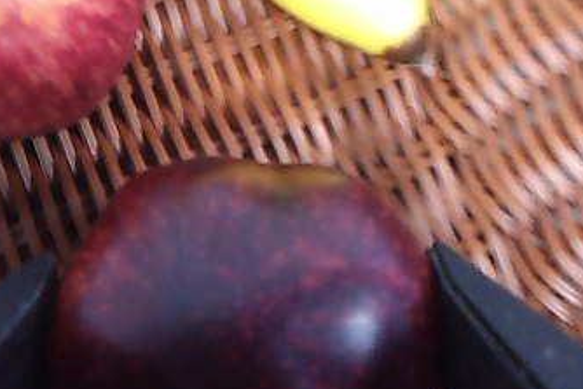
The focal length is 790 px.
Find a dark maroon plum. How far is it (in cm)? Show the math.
Pixel: (245, 332)
Edges: (56, 329), (435, 329)
Apparent span = 435 − 56 = 379 px
Physical span ≈ 4.9 cm
Depth = focal length × physical span ÷ apparent span = 790 × 4.9 ÷ 379 = 10.2 cm
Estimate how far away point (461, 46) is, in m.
0.18
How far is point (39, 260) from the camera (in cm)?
11.8
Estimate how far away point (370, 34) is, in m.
0.17
